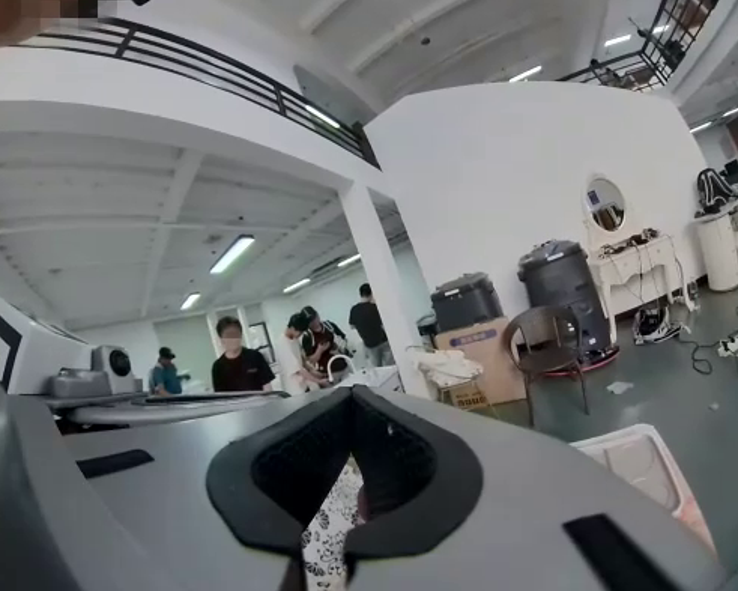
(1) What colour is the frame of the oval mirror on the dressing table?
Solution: White
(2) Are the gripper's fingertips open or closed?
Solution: Closed, with the tips touching
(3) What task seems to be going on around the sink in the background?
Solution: A few people are standing at the sink, seemingly washing or handling something.
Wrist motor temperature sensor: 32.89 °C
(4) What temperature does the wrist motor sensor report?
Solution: The wrist motor sensor reports 32.89 °C.
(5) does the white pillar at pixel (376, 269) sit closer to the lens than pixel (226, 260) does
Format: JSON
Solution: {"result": true}
